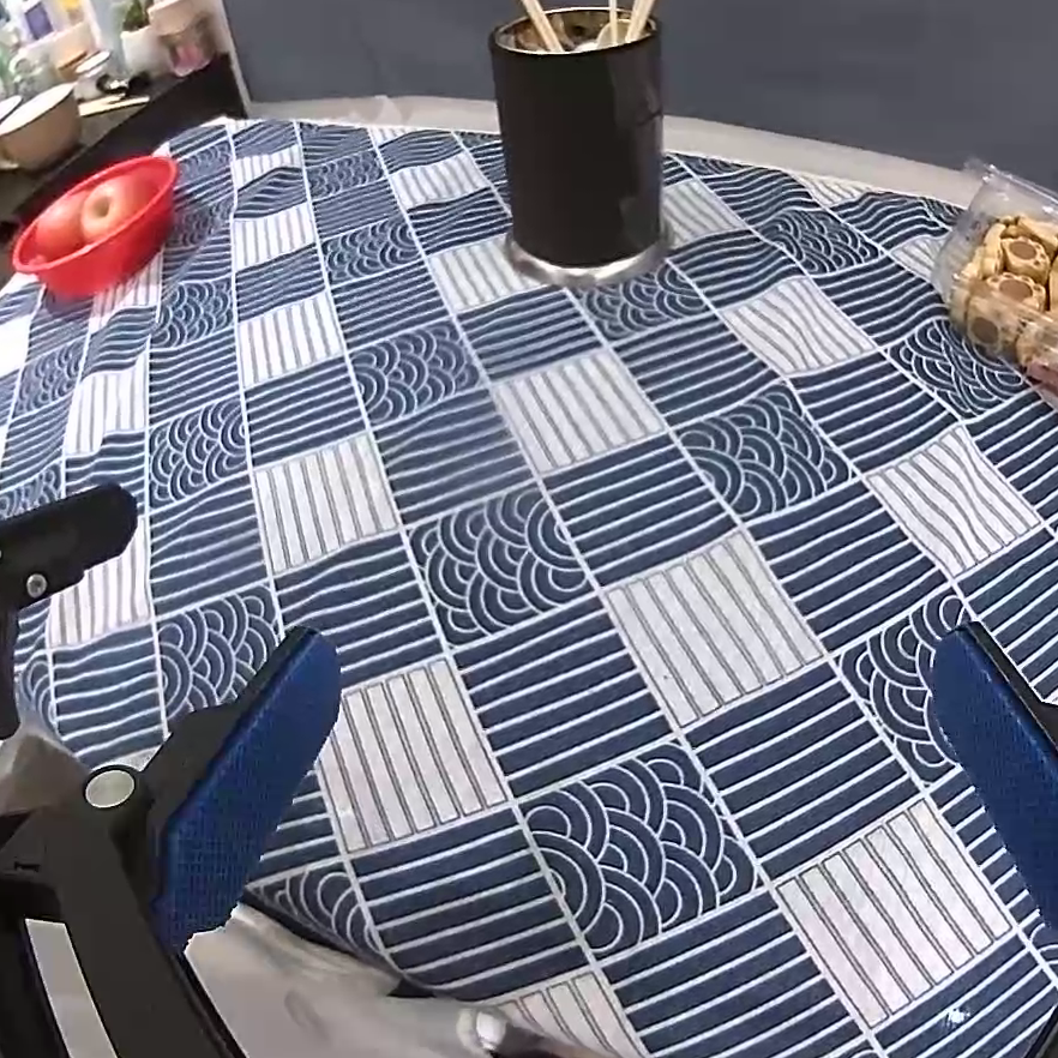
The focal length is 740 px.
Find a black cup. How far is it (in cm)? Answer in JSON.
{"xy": [578, 112], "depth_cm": 39.2}
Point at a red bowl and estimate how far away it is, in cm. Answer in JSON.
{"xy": [112, 258], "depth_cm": 48.9}
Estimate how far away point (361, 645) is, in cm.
31.0
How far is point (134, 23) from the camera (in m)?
0.68
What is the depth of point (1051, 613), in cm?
30.4
